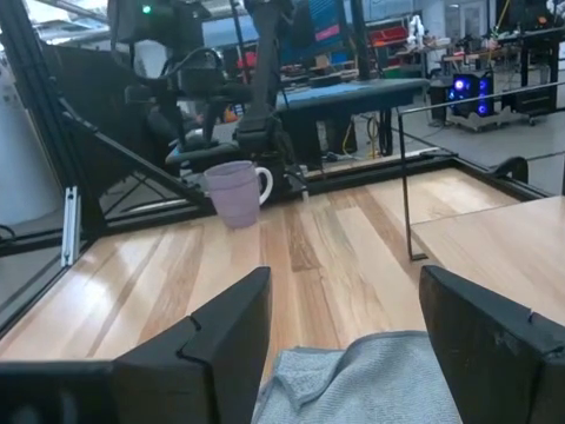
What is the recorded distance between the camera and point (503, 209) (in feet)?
1.460

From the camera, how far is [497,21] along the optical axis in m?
3.994

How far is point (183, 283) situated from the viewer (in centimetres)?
53.0

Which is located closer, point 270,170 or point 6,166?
point 270,170

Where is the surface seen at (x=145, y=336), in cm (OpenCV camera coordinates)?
(-15.1, 13.7, 43.3)

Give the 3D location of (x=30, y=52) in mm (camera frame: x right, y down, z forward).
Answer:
(-419, -266, 666)

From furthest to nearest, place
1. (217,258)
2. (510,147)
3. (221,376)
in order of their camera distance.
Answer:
(510,147) → (217,258) → (221,376)

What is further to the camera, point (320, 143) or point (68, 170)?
point (320, 143)

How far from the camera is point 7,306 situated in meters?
0.562

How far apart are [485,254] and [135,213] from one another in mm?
682

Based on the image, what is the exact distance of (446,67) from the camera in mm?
4391

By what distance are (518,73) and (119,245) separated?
4816 mm

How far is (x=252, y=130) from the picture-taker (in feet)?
2.313

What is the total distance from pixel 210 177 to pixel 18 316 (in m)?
0.329

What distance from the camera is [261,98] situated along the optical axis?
71.0cm

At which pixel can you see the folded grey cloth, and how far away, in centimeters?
(357, 377), 28.2 centimeters

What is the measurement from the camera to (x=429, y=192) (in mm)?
662

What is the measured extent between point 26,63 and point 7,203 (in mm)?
3795
